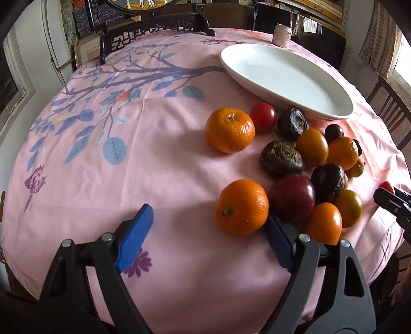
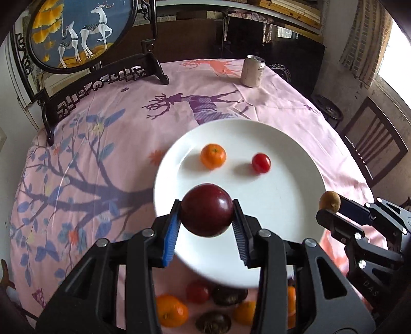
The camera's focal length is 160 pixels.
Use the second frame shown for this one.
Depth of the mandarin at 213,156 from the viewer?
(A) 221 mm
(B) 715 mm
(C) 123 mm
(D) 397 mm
A
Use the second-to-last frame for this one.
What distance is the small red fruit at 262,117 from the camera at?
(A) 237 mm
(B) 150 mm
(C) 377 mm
B
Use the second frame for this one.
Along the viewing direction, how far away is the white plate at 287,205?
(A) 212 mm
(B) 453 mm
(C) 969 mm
A
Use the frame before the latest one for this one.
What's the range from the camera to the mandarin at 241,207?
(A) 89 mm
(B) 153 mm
A
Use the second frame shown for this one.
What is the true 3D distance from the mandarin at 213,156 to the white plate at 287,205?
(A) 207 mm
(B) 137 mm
B
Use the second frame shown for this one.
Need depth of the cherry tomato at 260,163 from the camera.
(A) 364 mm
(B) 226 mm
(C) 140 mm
B
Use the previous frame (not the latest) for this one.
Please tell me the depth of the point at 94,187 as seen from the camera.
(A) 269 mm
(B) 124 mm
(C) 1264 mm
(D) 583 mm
B
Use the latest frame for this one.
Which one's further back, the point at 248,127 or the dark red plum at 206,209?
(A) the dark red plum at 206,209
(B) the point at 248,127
B
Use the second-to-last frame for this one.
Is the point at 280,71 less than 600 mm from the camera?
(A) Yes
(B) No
A
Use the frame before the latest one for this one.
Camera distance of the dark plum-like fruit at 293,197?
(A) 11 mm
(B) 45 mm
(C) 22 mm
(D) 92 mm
D
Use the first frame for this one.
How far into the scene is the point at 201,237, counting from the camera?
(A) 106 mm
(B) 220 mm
A
